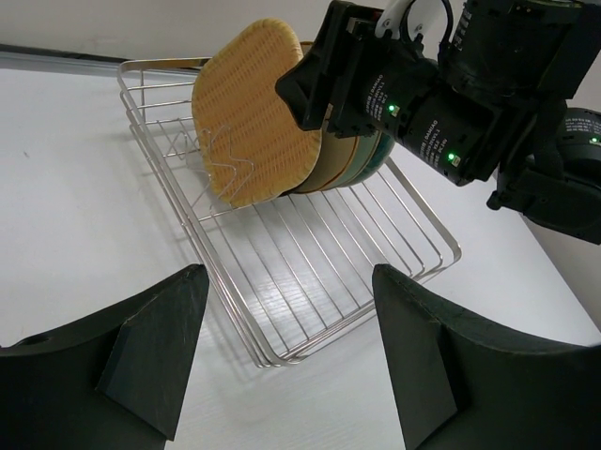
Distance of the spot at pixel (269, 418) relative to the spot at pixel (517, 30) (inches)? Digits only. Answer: 15.4
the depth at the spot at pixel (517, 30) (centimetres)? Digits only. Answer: 18.5
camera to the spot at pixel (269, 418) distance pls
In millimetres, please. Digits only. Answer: 387
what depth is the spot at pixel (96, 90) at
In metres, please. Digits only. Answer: 0.530
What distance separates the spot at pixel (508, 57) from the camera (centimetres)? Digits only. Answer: 19.4
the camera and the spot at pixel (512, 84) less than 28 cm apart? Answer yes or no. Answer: yes
